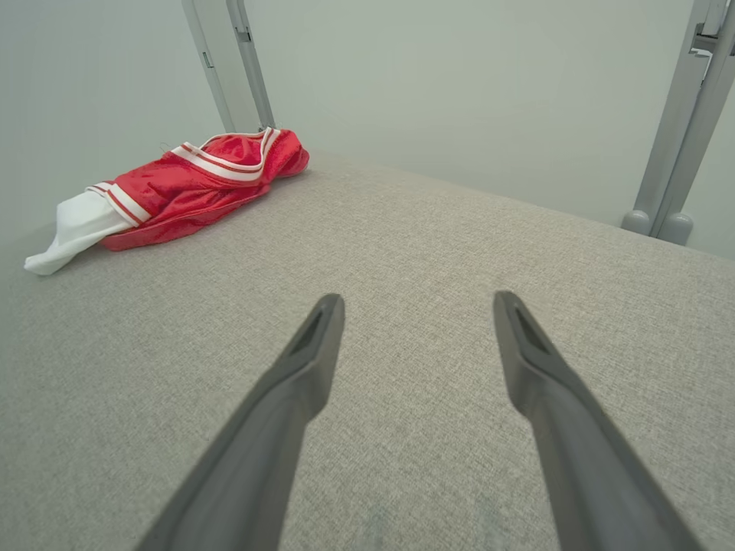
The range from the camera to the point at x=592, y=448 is 6 cm.
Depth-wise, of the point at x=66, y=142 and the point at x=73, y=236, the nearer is the point at x=73, y=236.
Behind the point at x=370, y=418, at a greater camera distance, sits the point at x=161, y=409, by 3 cm.
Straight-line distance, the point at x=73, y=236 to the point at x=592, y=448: 45 cm.
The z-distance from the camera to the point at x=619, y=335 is 21 cm.
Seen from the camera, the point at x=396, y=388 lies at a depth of 20 cm.
